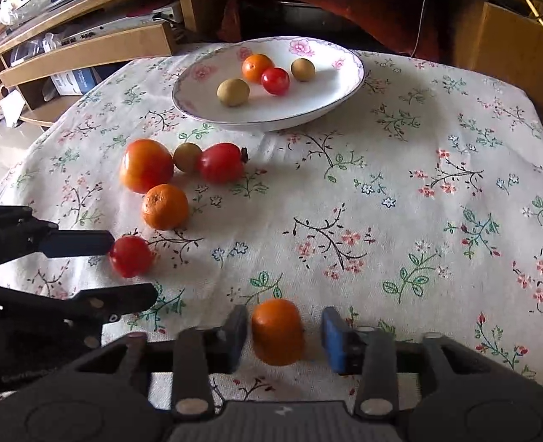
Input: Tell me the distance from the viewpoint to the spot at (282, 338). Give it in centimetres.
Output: 12.1 cm
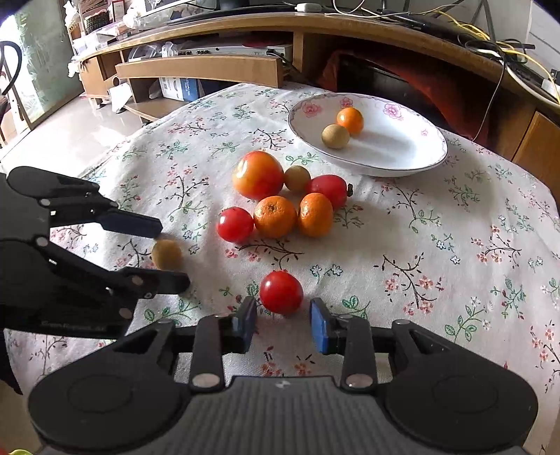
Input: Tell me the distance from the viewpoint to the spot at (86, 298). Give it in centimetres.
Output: 9.5 cm
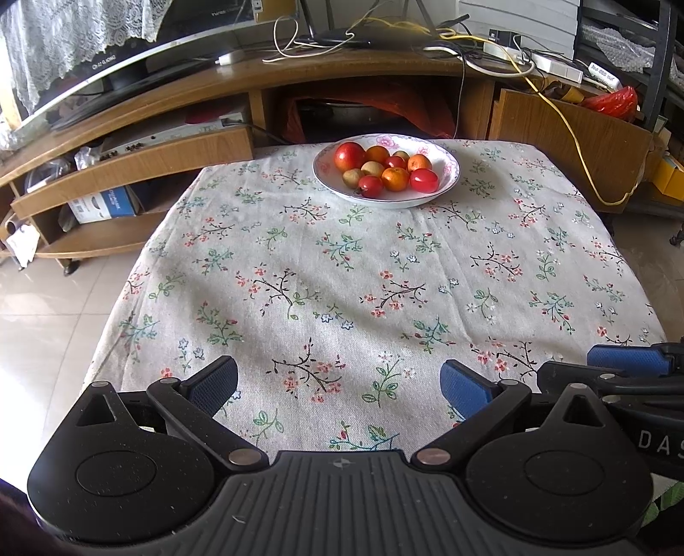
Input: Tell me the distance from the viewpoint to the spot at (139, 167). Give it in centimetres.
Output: 45.9 cm
